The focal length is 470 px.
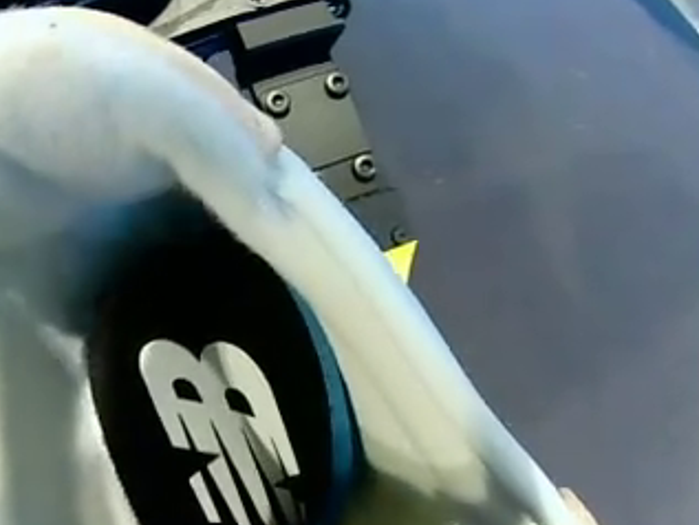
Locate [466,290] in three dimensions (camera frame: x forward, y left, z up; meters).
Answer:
(0.156, -0.040, -0.008)

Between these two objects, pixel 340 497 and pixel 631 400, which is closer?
pixel 340 497

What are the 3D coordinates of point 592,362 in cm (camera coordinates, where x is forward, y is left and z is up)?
(15.4, -9.1, -3.3)

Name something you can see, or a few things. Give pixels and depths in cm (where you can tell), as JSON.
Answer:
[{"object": "black insole", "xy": [219, 424], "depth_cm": 10.1}, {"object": "white shoe", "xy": [45, 148]}]

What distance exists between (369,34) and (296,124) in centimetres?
12.2

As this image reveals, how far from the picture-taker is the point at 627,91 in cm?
21.1

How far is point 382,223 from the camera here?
10.0 centimetres

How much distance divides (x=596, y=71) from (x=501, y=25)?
56 mm

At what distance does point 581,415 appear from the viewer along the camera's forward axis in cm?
14.6

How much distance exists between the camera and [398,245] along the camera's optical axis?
0.101 meters

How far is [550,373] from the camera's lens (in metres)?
0.150

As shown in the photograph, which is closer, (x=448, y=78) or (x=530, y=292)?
(x=530, y=292)

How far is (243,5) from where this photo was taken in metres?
0.084

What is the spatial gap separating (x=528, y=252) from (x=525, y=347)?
0.116 ft

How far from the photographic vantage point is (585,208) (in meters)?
0.176

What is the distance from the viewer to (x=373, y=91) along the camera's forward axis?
0.180 metres

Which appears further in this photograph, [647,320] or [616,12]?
[616,12]

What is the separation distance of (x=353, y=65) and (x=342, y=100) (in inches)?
3.78
